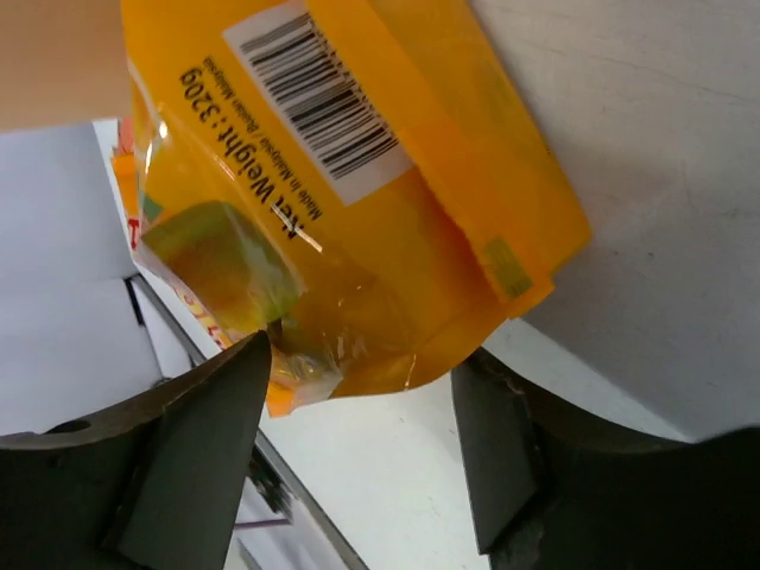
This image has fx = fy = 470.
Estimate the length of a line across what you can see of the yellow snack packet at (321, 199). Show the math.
Actual span ≈ 11.2 cm
Edge pixels: (140, 210), (568, 185)
Apparent span = √((568 − 140)² + (210 − 185)²) = 429 px
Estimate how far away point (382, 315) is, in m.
0.09
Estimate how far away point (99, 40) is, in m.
0.18
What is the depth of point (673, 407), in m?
0.13
